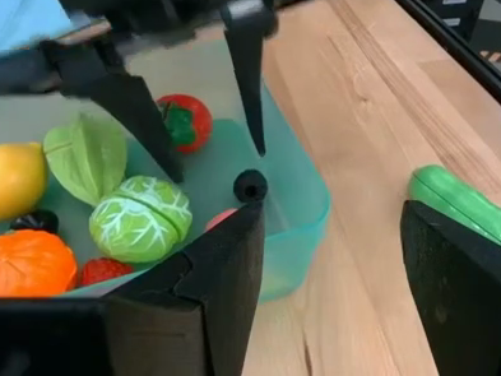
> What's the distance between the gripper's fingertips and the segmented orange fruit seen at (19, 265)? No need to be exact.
170 millimeters
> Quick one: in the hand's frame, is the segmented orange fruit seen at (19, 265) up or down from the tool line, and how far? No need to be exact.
62 millimeters down
